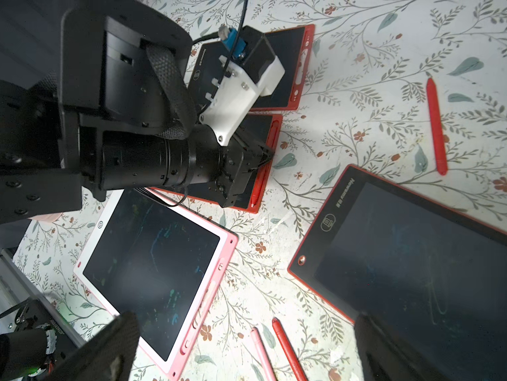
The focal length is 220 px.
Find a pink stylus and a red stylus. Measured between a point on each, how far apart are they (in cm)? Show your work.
Pink stylus: pixel (261, 351), depth ≈ 25.2 cm
Red stylus: pixel (432, 93), depth ≈ 26.1 cm
Offset across the image ≈ 34.0 cm
Depth offset = 26.1 − 25.2 = 0.9 cm
Total distance = √(offset across the image² + depth offset²) = √(34.0² + 0.9²) = 34.0 cm
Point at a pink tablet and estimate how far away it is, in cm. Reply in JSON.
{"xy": [155, 257], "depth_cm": 34.4}
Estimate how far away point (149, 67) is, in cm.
12.5
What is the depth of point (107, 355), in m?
0.07
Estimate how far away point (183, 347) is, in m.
0.29
